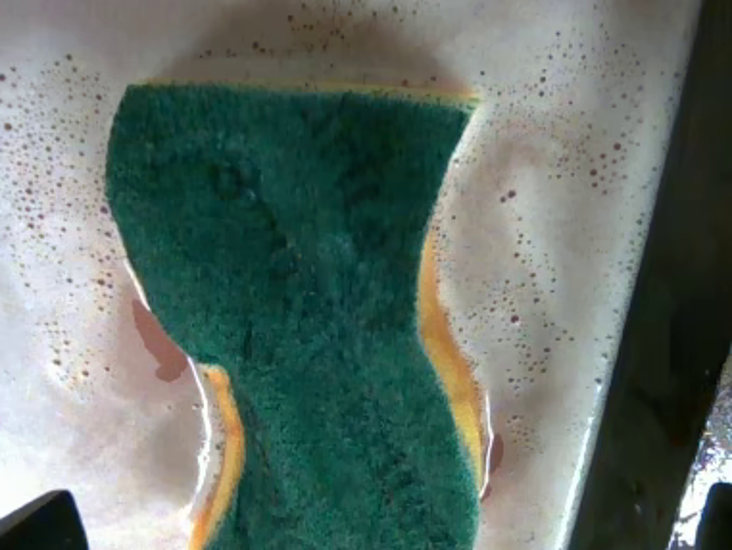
[request] Which is closest to the camera between the green sponge near (308,339) and the spot at pixel (446,299)?
[reply] The green sponge near (308,339)
[request] How far off is the spot at pixel (104,531) from whoever took this picture?
[reply] 16.2 centimetres
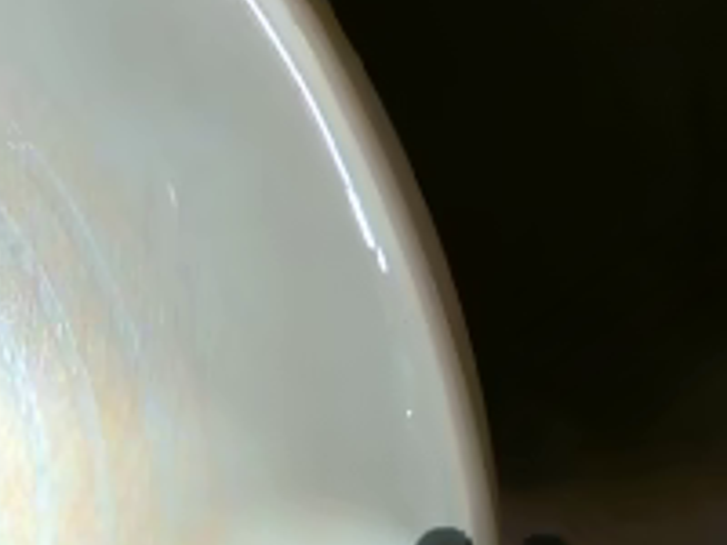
[request] How far off is the spot at pixel (278,492) from whoever took this picture?
[reply] 11.6 centimetres
